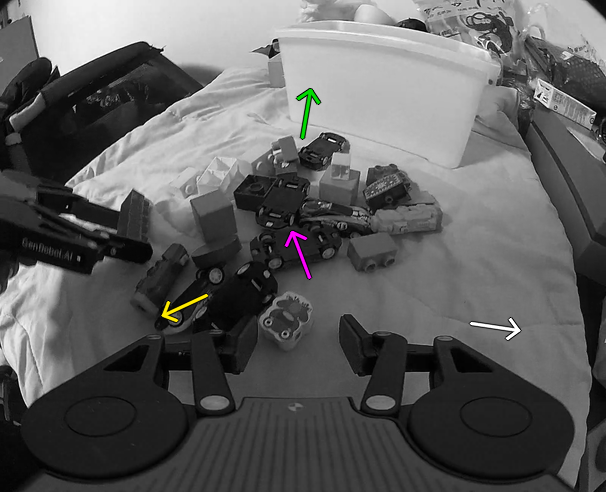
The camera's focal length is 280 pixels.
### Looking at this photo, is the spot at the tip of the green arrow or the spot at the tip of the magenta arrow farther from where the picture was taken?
spot at the tip of the green arrow

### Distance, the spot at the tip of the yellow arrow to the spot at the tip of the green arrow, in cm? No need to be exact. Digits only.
31

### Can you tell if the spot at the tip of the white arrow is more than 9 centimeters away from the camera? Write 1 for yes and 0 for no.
1

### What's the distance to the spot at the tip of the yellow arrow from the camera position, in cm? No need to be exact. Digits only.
17

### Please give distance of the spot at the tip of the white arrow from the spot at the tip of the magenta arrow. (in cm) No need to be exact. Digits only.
19

